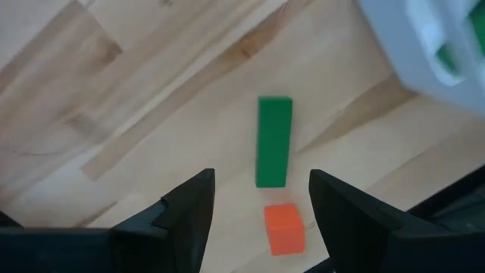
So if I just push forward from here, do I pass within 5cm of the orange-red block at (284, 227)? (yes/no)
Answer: No.
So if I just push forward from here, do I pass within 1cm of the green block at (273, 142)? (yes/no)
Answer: No.
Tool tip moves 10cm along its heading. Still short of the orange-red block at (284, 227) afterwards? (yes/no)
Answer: No.
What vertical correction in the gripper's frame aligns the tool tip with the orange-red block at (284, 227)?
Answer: Down: 8.5cm.
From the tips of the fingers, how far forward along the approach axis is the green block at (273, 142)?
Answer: 9.0cm.
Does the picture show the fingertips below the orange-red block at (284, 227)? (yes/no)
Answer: No.
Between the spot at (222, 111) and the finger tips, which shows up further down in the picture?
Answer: The finger tips.
